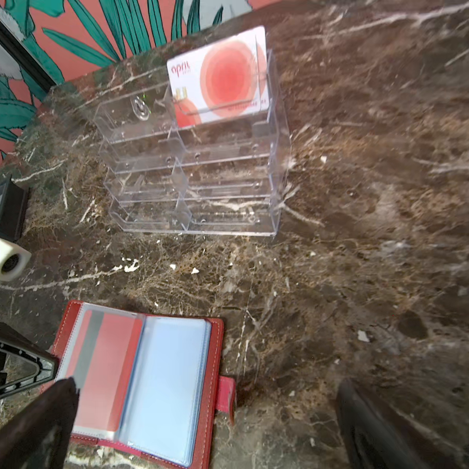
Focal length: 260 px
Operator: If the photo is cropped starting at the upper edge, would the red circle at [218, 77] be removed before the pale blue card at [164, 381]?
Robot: Yes.
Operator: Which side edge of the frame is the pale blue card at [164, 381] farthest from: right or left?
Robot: Right.
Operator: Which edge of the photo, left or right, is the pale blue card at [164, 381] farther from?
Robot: Right.
